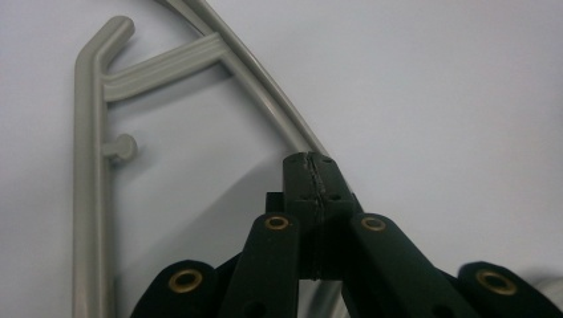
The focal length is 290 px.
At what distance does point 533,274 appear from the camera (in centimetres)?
11.8

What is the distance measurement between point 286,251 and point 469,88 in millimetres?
156

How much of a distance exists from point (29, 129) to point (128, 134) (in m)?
0.053

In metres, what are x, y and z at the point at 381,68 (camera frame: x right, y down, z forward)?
(0.056, -0.049, 0.157)

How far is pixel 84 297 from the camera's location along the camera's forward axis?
0.270 ft

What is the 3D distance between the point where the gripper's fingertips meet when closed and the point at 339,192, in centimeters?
3.1

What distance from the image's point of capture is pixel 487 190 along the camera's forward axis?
0.133 metres

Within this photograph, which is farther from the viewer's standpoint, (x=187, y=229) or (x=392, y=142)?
(x=392, y=142)

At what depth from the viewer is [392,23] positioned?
0.571 feet

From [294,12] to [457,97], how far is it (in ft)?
0.337

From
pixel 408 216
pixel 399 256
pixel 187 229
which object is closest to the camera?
pixel 399 256

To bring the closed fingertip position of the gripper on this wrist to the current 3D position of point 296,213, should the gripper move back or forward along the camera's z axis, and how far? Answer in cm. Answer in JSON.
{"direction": "back", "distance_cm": 3.4}

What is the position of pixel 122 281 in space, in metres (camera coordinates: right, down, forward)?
(-0.051, 0.040, 0.092)

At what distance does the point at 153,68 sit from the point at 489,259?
160 millimetres

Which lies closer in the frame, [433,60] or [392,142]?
[392,142]

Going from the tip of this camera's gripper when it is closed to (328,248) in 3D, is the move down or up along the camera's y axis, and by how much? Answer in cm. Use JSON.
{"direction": "down", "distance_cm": 1.8}

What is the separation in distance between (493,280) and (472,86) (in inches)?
5.47

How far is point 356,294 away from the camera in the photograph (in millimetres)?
70

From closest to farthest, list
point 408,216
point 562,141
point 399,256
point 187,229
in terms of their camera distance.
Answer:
point 399,256 < point 187,229 < point 408,216 < point 562,141

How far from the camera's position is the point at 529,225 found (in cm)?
12.8

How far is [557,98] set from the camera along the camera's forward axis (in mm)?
167

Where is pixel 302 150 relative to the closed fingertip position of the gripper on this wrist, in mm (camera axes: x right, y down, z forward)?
(-2, -10, 3)

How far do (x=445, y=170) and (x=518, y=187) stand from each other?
37 millimetres

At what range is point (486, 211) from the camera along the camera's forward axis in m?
0.129

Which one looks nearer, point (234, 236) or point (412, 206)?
point (234, 236)

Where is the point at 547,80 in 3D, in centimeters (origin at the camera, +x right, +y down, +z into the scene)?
(16.1, -4.7, 17.2)

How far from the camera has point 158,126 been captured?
0.375ft
